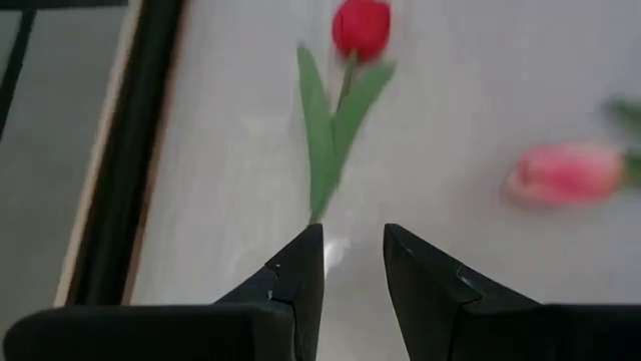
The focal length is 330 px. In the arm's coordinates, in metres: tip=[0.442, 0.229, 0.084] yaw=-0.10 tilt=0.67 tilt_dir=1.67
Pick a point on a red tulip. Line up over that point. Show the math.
Red tulip: at (362, 21)
Spot straight below the gripper: (363, 258)
Gap right in the picture ≈ 0.006 m
Gap up in the picture ≈ 0.134 m
Picture right, in the arm's axes = (cos(yaw), sin(yaw)) = (cos(-0.10), sin(-0.10)) = (0.995, -0.100)
Picture up, in the arm's axes = (-sin(yaw), cos(yaw)) = (0.100, 0.995)
Move = gap right × picture right + gap up × picture up = 0.006 × (0.995, -0.100) + 0.134 × (0.100, 0.995) = (0.019, 0.133) m
Goal = tip + move = (0.442, 0.229) + (0.019, 0.133) = (0.461, 0.362) m
Distance to move = √(0.019² + 0.133²) = 0.134 m
Lined up already (within 0.02 m)? 0.134 ≥ 0.02, so no
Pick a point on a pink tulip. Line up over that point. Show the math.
Pink tulip: at (568, 173)
Spot straight below the gripper: (363, 258)
Gap right in the picture ≈ 0.096 m
Gap up in the picture ≈ 0.034 m
Picture right, in the arm's axes = (cos(yaw), sin(yaw)) = (cos(-0.10), sin(-0.10)) = (0.995, -0.100)
Picture up, in the arm's axes = (-sin(yaw), cos(yaw)) = (0.100, 0.995)
Move = gap right × picture right + gap up × picture up = 0.096 × (0.995, -0.100) + 0.034 × (0.100, 0.995) = (0.099, 0.024) m
Goal = tip + move = (0.442, 0.229) + (0.099, 0.024) = (0.541, 0.253) m
Distance to move = √(0.099² + 0.024²) = 0.102 m
Lined up already (within 0.02 m)? 0.102 ≥ 0.02, so no
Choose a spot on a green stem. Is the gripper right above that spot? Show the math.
Green stem: at (353, 60)
Spot straight below the gripper: (363, 258)
Gap right in the picture ≈ -0.001 m
Gap up in the picture ≈ 0.118 m
Picture right, in the arm's axes = (cos(yaw), sin(yaw)) = (cos(-0.10), sin(-0.10)) = (0.995, -0.100)
Picture up, in the arm's axes = (-sin(yaw), cos(yaw)) = (0.100, 0.995)
Move = gap right × picture right + gap up × picture up = -0.001 × (0.995, -0.100) + 0.118 × (0.100, 0.995) = (0.011, 0.118) m
Goal = tip + move = (0.442, 0.229) + (0.011, 0.118) = (0.453, 0.347) m
Distance to move = √(0.011² + 0.118²) = 0.119 m
Lined up (within 0.02 m)? 0.119 ≥ 0.02, so no
